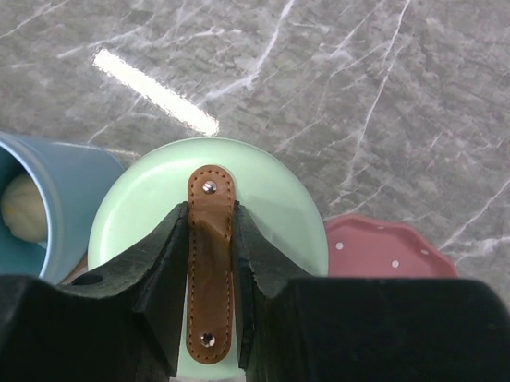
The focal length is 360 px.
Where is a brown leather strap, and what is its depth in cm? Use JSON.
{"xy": [211, 189], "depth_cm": 14.8}
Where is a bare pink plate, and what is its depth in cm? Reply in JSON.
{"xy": [369, 247], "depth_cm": 31.9}
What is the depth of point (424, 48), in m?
0.33
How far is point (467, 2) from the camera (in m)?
0.33
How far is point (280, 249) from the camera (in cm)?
15.5
